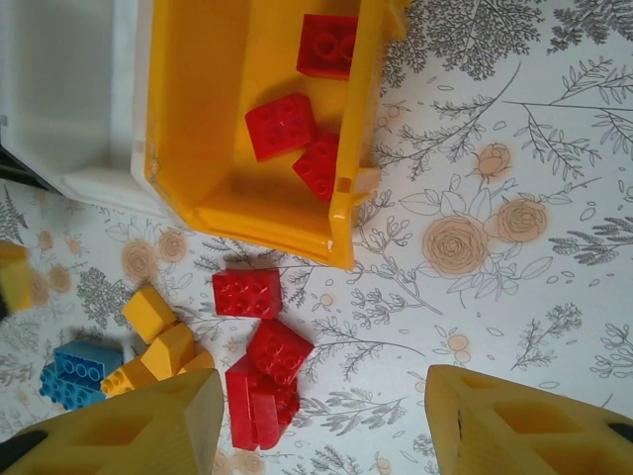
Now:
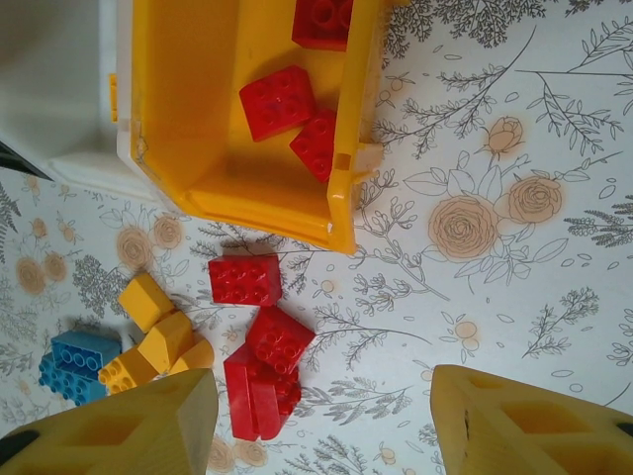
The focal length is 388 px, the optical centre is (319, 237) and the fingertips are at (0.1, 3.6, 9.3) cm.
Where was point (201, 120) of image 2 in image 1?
[209, 141]
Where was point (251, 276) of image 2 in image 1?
[253, 290]
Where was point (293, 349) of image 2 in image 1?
[292, 361]
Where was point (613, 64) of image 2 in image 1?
[590, 98]
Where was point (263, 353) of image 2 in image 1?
[263, 364]
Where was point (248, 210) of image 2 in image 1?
[252, 226]
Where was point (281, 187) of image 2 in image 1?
[283, 205]
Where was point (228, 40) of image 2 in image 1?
[236, 67]
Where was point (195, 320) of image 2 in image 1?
[197, 331]
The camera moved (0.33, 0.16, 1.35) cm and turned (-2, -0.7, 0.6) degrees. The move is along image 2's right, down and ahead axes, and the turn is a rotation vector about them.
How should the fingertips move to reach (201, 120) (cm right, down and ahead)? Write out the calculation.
Same point in image 1: (209, 141)
Lens distortion: small
Corrected for the turn = (209, 141) rotated by (2, 0.7, -0.6) degrees = (212, 128)
Parallax in x = 212 - 201 = 11 px
Pixels from centre = 212 - 319 = -107 px
Depth = (focal length · move right - pixels from centre · move ahead) / parallax = (388 · 0.33 - (-107) · 1.35) / 11 = (128.04 - (-144.45)) / 11 = 272.49 / 11 = 24.8 cm
Right of the camera = (x - centre x) · depth / focal length = (201 - 319) · 24.8 / 388 = -7.5 cm
Down from the camera = (y - centre y) · depth / focal length = (120 - 237) · 24.8 / 388 = -7.5 cm
From the fingertips = (right, down, depth) - fingertips = (-7.5, -7.5, 24.8) - (0.1, 3.6, 9.3) = (-7.6, -11.1, 15.5) cm
Is that point where the fingertips would close? no
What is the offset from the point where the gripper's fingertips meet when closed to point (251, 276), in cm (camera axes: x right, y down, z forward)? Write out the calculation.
Same point in image 1: (253, 290)
Lens distortion: small
Corrected for the turn = (253, 290) rotated by (2, 0.7, -0.6) degrees = (259, 277)
Parallax in x = 259 - 251 = 8 px, too small to triangulate
Depth by eye ≈ 26.5 cm
Right of the camera = (x - centre x) · depth / focal length = (251 - 319) · 26.5 / 388 = -4.6 cm
Down from the camera = (y - centre y) · depth / focal length = (276 - 237) · 26.5 / 388 = 2.7 cm
From the fingertips = (right, down, depth) - fingertips = (-4.6, 2.7, 26.5) - (0.1, 3.6, 9.3) = (-4.7, -0.9, 17.2) cm
Is that point where the fingertips would close? no
